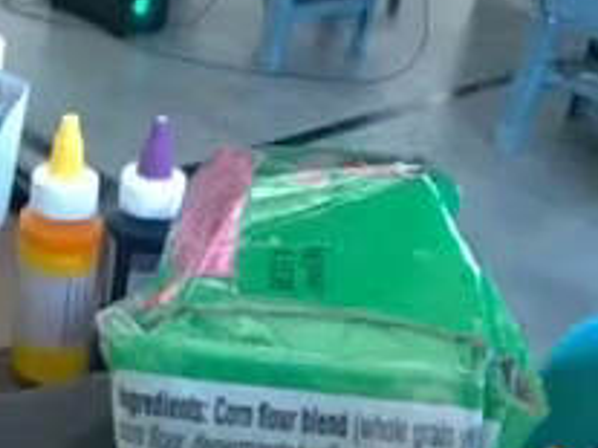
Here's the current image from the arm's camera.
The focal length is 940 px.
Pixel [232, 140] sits 2.9 meters from the camera.
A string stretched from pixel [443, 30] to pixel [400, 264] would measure 4.5 meters.
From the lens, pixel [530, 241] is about 2.6 meters away.
